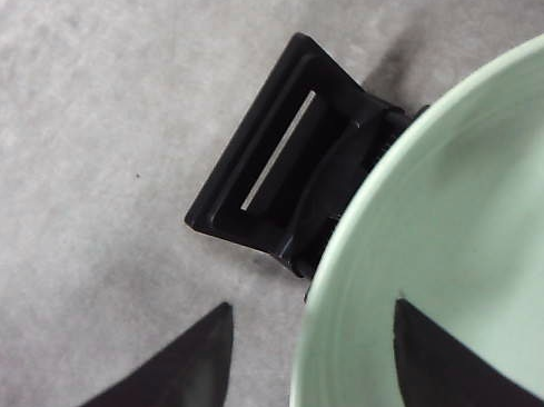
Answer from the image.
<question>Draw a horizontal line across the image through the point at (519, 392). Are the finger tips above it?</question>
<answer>Yes.</answer>
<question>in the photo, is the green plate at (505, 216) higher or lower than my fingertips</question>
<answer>The green plate at (505, 216) is higher in the photo.</answer>
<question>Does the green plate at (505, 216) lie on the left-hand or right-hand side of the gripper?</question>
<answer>Going by the photo, right.</answer>
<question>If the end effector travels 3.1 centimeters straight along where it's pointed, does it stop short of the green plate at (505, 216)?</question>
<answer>Yes.</answer>
